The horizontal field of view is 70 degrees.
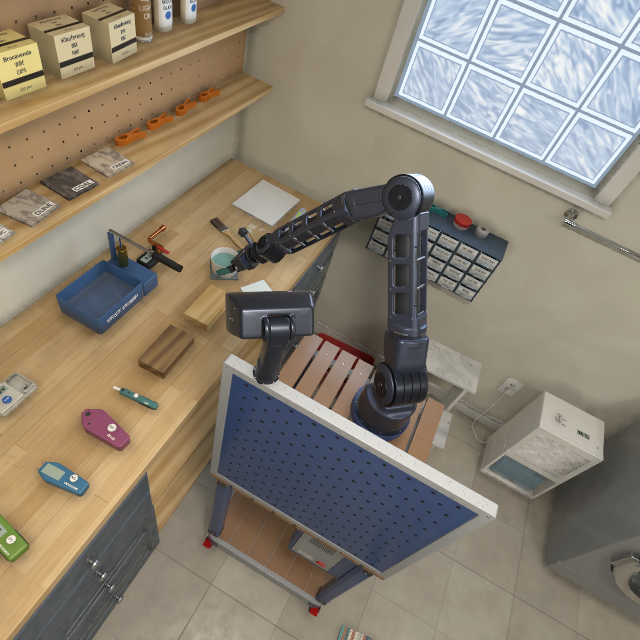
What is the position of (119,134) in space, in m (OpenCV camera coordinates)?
(-0.611, -0.565, 1.398)

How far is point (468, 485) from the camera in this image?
2385mm

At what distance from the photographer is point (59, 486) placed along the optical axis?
1.119m

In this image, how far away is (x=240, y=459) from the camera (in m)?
1.146

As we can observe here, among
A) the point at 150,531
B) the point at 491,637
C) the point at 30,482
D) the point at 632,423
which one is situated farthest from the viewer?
the point at 632,423

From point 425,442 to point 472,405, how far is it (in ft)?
3.923

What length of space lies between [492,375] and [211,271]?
5.078 feet

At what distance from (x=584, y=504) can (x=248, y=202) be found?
2079 millimetres

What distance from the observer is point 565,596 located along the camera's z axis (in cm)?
214.8

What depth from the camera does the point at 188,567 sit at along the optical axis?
1876mm

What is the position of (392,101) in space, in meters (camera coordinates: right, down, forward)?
(0.275, -0.828, 1.740)

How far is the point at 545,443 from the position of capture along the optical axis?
2.097m

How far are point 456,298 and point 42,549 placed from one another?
1813mm

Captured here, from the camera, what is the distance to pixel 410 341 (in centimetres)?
128.2

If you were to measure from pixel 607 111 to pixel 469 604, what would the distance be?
2.032m

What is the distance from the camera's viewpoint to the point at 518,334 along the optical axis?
2.147 m

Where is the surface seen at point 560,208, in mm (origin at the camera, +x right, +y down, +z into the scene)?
(889, -412, 1697)

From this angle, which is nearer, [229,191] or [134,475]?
[134,475]

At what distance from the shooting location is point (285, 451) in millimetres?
1002

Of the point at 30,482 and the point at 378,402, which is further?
the point at 378,402

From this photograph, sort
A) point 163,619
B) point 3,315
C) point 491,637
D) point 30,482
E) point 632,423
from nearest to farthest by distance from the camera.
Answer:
1. point 30,482
2. point 3,315
3. point 163,619
4. point 491,637
5. point 632,423

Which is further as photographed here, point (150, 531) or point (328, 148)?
point (328, 148)

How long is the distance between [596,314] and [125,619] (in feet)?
7.255
